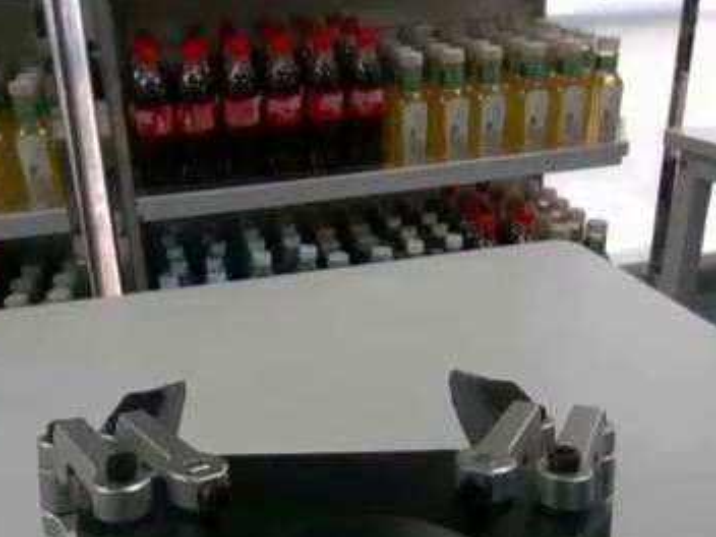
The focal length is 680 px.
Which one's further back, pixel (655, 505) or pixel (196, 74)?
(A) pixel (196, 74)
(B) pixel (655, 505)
(A) pixel (196, 74)
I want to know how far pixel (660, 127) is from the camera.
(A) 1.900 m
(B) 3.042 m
(A) 1.900 m
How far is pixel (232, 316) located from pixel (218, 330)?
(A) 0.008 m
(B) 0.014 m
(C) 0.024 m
(C) 0.024 m
